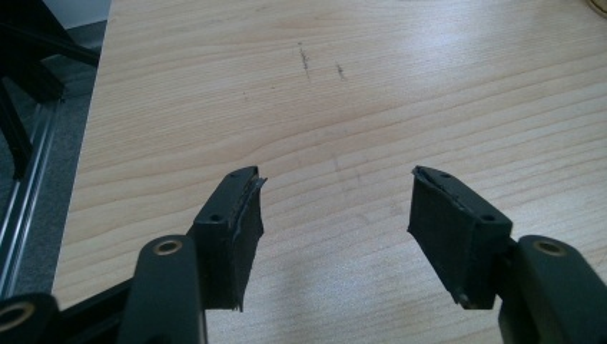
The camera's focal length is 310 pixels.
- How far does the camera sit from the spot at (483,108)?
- 0.176 m
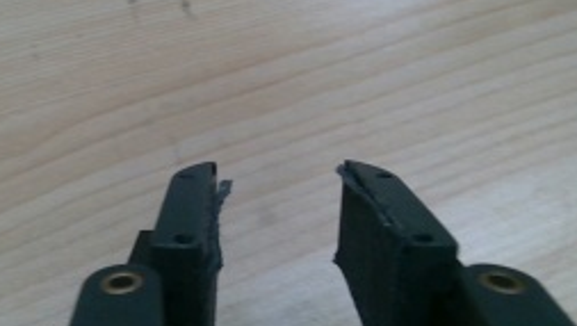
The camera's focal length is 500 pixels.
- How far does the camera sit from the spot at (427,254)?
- 0.076 m
